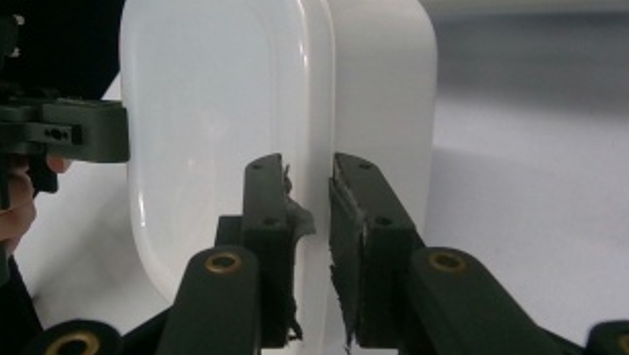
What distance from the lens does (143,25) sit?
171 millimetres

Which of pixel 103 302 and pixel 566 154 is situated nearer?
pixel 566 154

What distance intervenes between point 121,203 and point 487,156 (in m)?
0.280

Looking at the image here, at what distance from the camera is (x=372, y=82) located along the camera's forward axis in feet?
0.377

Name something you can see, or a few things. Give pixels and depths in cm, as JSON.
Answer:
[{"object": "container", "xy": [217, 107], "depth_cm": 14.3}]

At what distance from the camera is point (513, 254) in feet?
0.550

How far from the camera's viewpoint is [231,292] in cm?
6.1

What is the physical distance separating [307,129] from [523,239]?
0.109m

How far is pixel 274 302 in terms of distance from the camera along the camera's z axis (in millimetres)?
74

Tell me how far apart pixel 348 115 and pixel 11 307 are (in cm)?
40.4

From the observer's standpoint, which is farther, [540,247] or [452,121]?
[452,121]

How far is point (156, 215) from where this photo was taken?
18.5cm

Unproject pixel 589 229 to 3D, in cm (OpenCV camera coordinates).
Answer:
(9.1, 1.7, 15.8)

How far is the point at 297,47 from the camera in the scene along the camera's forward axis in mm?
97

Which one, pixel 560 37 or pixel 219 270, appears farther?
pixel 560 37

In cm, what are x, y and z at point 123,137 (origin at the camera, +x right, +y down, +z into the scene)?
(-8.3, -1.7, 18.6)

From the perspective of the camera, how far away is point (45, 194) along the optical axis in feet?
1.481

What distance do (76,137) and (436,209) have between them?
154 mm
